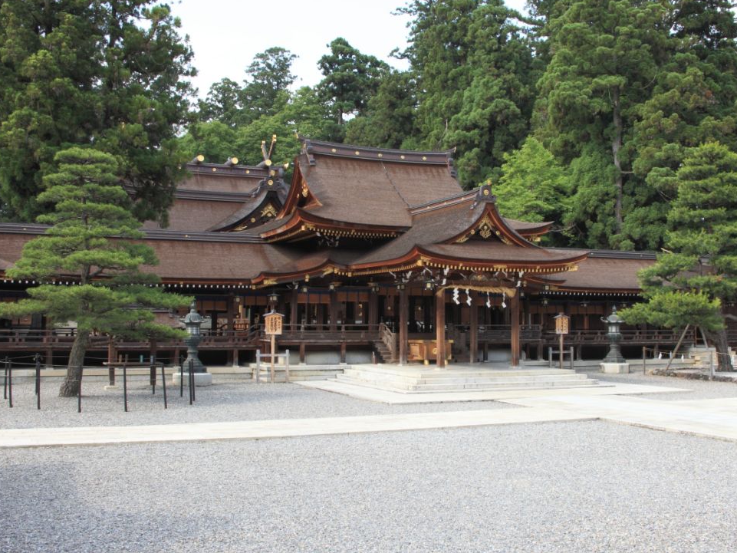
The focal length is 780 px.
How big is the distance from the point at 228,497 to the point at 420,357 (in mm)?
16643

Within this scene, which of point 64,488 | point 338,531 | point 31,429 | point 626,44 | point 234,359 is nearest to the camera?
point 338,531

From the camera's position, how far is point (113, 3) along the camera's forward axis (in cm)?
3211

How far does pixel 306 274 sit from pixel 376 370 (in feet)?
14.7

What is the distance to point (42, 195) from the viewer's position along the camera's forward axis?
18.8 meters

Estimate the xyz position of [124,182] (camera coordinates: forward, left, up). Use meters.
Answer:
(33.99, 10.47, 4.06)

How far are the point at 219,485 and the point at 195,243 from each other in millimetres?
20665

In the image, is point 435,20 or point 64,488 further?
point 435,20

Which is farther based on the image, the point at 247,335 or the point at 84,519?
the point at 247,335

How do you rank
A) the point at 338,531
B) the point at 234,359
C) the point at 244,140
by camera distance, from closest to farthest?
the point at 338,531
the point at 234,359
the point at 244,140

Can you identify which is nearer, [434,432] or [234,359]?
[434,432]

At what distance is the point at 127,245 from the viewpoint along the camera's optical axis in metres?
19.6

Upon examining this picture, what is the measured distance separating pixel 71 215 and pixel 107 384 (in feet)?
18.6

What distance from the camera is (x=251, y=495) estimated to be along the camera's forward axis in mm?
8941

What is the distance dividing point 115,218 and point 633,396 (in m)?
13.8

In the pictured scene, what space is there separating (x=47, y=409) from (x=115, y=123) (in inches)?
689

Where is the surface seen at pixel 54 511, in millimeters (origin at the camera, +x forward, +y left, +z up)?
(8210, 3241, -2422)

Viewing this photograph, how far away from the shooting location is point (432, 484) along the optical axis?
31.3ft

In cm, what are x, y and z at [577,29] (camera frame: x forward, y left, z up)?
(4533, -1233, 1454)

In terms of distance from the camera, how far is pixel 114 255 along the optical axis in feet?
58.9

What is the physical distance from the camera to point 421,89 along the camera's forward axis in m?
59.7

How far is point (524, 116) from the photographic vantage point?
53050 mm

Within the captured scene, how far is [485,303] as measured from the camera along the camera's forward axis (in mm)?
27432
